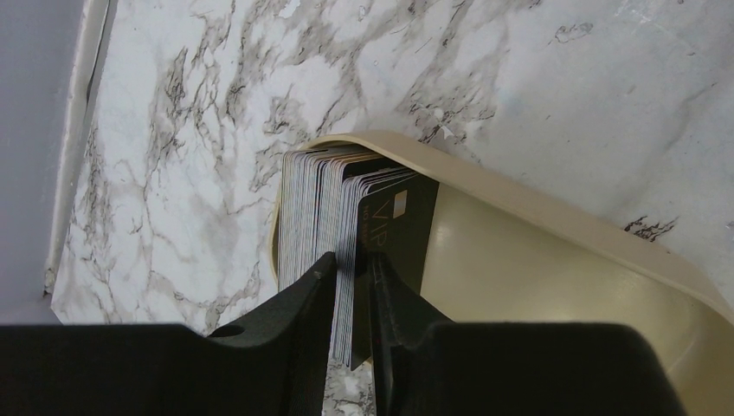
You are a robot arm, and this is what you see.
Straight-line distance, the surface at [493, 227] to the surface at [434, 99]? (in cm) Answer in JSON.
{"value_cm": 6.6}

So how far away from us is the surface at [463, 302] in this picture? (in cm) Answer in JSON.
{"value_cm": 19.1}

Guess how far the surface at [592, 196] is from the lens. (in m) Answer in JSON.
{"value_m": 0.154}

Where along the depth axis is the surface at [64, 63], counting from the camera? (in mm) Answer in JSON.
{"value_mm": 303}

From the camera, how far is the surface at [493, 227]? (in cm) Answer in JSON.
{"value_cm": 17.3}

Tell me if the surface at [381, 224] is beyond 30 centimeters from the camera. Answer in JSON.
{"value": false}

